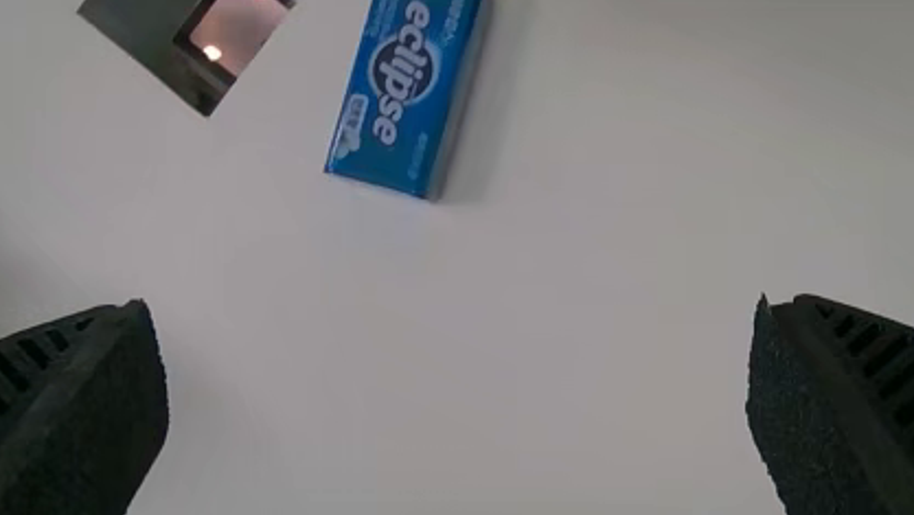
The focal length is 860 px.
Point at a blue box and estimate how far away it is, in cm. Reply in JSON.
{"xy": [397, 126], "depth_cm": 29.0}
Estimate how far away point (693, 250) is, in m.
0.300
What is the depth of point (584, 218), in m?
0.304
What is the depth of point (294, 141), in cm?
31.8
